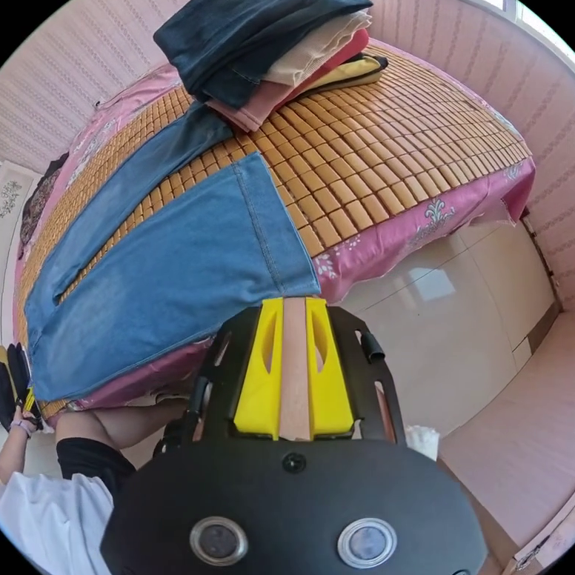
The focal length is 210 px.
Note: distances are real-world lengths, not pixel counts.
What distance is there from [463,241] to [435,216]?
2.170ft

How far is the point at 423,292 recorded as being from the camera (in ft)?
2.17

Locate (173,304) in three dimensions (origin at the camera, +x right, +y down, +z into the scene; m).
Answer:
(-0.156, 0.022, 0.261)

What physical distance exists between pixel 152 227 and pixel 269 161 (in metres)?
0.21

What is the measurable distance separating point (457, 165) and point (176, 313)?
0.47 m

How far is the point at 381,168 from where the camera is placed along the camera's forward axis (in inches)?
9.56

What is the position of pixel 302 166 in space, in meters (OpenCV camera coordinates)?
(0.021, -0.173, 0.269)

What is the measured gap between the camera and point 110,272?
0.996 ft

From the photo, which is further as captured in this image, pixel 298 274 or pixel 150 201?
pixel 150 201

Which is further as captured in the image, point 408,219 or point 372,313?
point 372,313

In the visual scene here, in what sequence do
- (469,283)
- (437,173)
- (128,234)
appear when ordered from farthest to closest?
(469,283) > (128,234) > (437,173)

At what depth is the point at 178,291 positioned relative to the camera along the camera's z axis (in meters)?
0.26

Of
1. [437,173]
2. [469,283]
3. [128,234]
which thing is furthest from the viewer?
[469,283]

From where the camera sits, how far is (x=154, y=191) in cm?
32.1

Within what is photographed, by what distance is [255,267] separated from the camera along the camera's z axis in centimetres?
24.1

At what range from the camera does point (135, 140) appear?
0.41 meters

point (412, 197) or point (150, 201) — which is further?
point (150, 201)

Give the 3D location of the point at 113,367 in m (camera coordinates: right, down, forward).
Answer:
(-0.301, 0.131, 0.267)

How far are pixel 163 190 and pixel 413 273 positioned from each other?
789mm

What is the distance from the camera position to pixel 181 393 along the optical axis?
2.192 feet

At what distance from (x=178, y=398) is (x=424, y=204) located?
36.07 inches

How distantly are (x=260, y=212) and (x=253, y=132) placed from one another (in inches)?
7.31

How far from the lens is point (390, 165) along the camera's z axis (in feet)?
0.79
